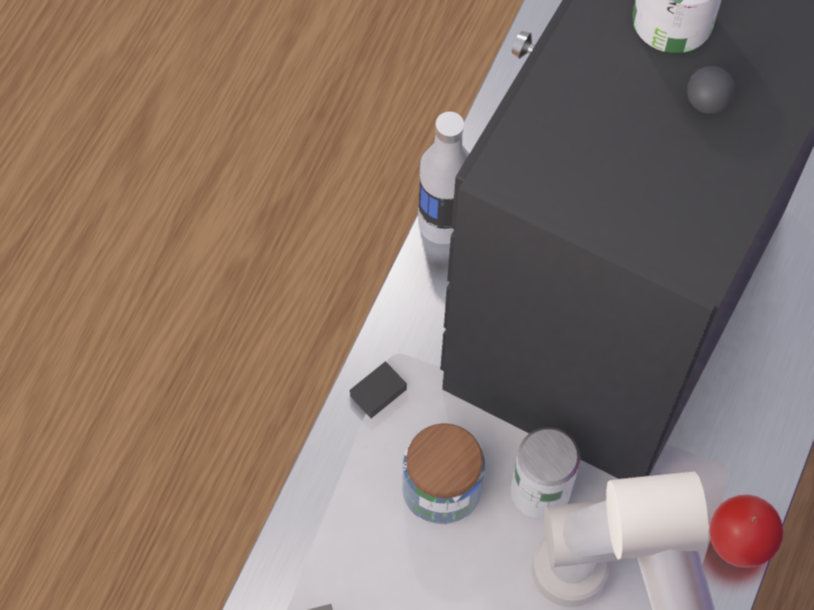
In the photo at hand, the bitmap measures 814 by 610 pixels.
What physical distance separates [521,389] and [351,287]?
1.081 m

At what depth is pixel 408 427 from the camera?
2036mm

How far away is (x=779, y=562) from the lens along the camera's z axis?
9.194 ft

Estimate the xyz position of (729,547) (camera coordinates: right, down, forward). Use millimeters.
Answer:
(345, 260, 1924)

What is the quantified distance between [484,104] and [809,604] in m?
1.046

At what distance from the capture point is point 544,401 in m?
1.930

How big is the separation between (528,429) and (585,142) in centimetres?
48.6

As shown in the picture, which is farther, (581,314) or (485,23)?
(485,23)

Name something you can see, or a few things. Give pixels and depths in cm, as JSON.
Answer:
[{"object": "jar", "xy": [443, 474], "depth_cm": 190.6}, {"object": "bottle", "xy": [441, 178], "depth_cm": 199.7}]

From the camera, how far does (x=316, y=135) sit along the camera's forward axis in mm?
3107

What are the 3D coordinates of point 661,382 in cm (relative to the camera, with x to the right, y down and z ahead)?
(24.7, 7.5, 174.2)

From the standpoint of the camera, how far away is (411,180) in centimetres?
307.3

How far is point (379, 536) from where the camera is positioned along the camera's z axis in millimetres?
1982

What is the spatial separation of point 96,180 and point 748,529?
1.524 metres

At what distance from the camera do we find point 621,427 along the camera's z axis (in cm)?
188.5

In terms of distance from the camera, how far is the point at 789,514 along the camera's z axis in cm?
283.5

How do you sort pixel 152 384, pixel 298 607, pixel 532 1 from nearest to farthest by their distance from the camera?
pixel 298 607 → pixel 532 1 → pixel 152 384

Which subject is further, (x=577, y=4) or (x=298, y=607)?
(x=298, y=607)
